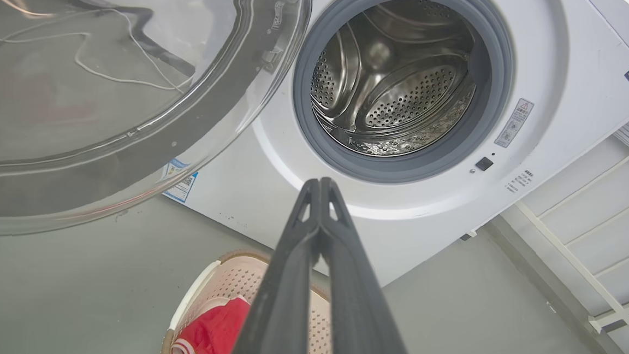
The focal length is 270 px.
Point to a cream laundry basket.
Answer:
(195, 304)

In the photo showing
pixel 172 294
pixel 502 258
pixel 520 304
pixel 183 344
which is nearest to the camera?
pixel 183 344

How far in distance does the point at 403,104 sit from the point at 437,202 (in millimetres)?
390

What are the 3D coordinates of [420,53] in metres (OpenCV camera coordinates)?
(0.292, -0.340, 0.721)

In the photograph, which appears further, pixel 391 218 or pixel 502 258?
pixel 502 258

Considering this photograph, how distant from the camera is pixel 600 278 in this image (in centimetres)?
143.6

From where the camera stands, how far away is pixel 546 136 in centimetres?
40.7

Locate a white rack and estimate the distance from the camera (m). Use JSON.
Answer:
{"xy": [605, 239], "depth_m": 1.406}

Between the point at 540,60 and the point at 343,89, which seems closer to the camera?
the point at 540,60

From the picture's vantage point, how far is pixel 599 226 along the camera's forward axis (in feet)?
4.65

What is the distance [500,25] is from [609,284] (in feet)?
6.48

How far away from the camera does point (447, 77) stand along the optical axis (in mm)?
748

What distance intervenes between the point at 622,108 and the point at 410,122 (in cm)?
49.7

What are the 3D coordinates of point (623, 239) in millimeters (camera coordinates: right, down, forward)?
(1701, 345, 1340)

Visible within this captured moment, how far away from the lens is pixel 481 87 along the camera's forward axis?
1.361 ft

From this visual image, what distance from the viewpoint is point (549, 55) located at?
1.166 feet

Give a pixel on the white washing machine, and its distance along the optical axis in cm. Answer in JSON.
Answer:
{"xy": [545, 80], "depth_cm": 37.5}

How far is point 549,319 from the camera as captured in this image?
1292 millimetres

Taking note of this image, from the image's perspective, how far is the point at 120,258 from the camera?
20.23 inches

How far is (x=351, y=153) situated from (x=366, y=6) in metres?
0.25
